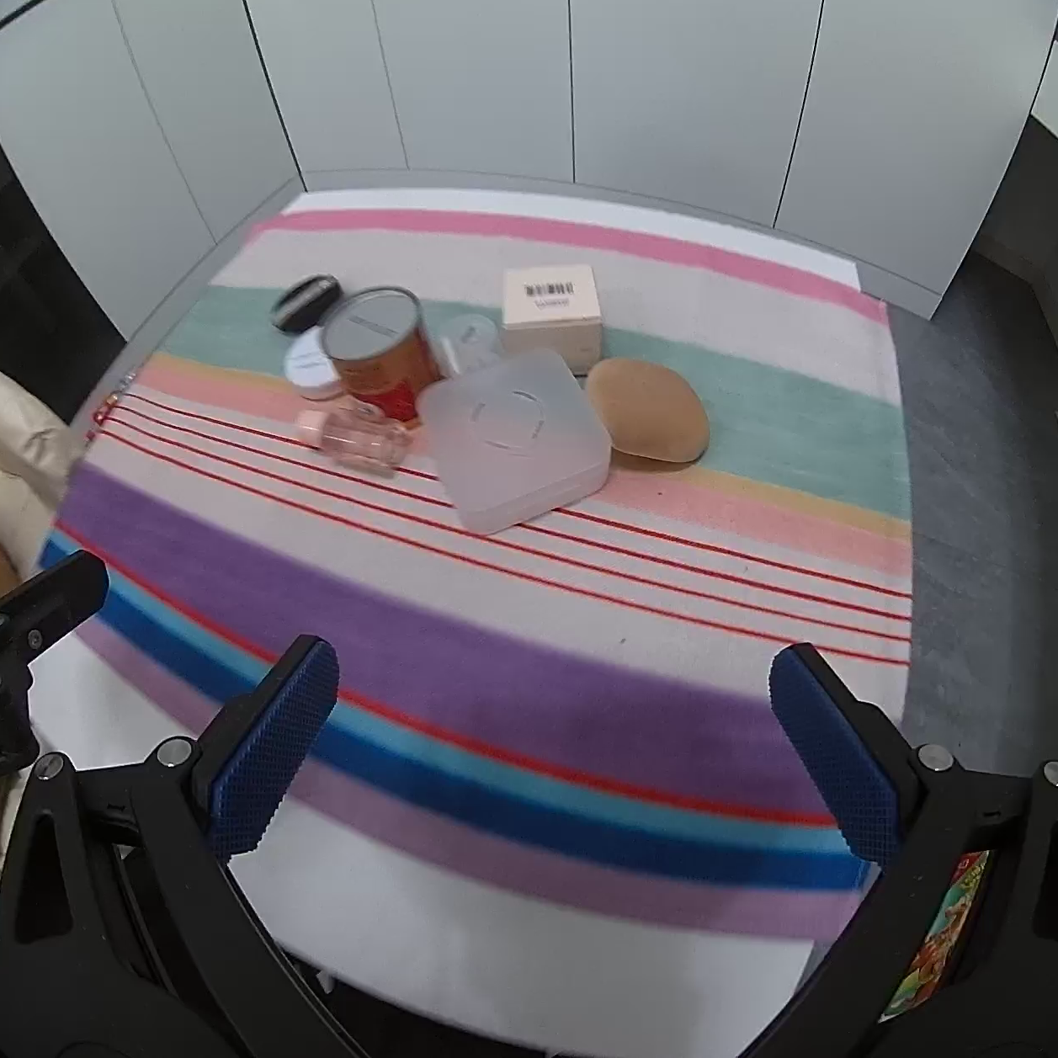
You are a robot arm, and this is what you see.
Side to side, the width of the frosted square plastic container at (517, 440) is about 8.0 centimetres.
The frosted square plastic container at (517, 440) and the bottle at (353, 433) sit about 9.4 centimetres from each other.
